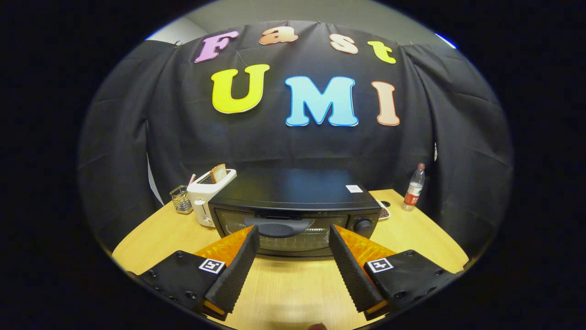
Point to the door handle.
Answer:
(279,227)

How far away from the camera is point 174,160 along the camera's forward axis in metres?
0.667

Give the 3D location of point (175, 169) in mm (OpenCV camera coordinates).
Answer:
(-758, 20, 682)

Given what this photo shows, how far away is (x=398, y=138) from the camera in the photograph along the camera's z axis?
2.354 ft

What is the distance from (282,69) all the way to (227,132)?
18.70 inches

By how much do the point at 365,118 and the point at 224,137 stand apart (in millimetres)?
746

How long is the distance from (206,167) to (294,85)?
0.681m

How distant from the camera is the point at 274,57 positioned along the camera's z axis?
578mm

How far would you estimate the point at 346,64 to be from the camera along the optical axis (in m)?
0.599

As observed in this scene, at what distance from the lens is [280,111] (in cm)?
66.3

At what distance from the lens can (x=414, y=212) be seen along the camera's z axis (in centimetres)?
41.9

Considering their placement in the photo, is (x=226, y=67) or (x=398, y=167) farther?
(x=398, y=167)

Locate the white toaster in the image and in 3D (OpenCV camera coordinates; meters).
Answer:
(206, 195), at (-0.231, 0.083, 0.320)

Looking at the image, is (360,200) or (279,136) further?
(279,136)

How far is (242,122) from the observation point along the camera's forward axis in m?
0.665

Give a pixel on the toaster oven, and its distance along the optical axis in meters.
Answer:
[295,215], 0.214 meters

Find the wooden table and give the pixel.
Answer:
(293, 288)

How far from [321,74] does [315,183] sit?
667 millimetres

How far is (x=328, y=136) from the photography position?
0.704 m

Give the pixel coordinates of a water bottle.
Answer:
[414,188]

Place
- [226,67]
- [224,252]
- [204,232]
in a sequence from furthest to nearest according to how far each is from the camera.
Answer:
1. [226,67]
2. [204,232]
3. [224,252]

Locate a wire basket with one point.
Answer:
[181,199]

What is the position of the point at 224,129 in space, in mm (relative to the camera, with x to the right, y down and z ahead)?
(-374, -223, 667)
